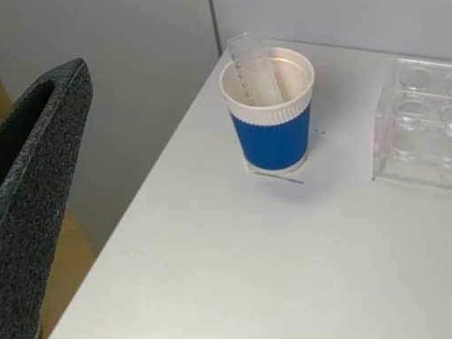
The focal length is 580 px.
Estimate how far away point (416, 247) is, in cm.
46.4
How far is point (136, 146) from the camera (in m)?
0.962
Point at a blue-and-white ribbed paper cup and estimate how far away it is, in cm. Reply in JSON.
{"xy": [272, 128], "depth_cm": 49.0}
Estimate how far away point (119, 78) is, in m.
0.853
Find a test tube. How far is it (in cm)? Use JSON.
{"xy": [249, 52], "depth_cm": 53.1}
